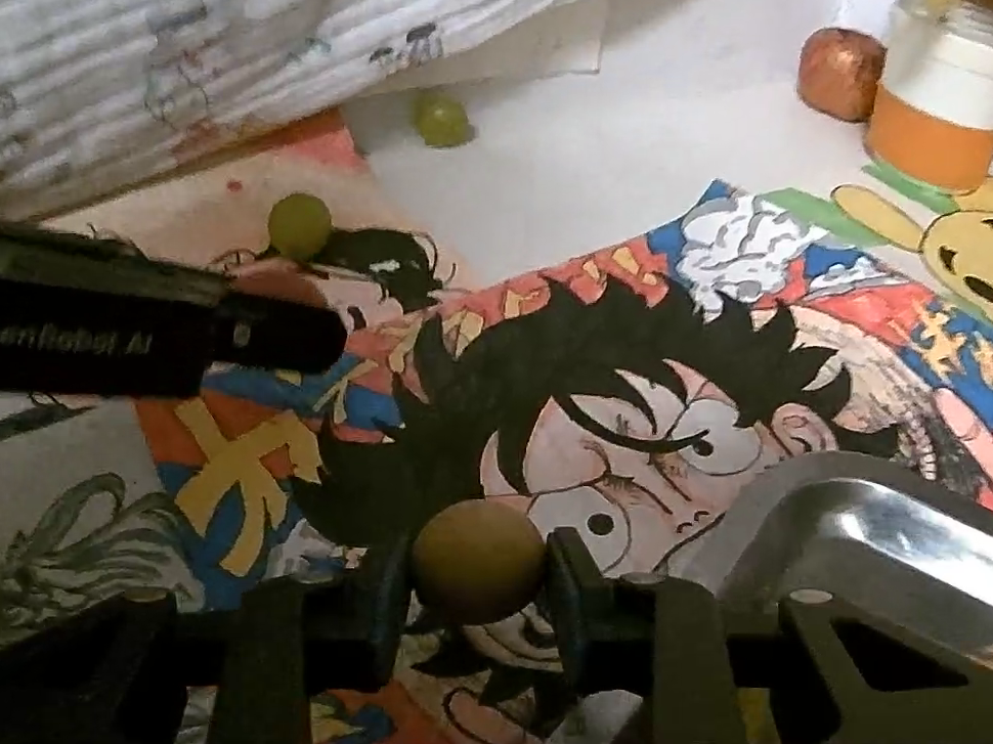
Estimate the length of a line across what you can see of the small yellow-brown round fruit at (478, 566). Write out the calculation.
True span ≈ 2.2 cm
Edge pixels: (478, 500), (478, 624)
Span in the image = 624 - 500 = 124 px
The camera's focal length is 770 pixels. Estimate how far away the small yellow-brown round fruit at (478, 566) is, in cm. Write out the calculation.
Depth = focal length × true span / span in the image = 770 × 2.2 / 124 = 13.7 cm
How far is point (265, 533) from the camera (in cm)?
19.1
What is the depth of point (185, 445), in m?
0.211
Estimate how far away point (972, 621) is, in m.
0.166
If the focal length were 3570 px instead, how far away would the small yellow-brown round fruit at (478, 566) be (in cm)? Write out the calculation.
Depth = focal length × true span / span in the image = 3570 × 2.2 / 124 = 63.3 cm
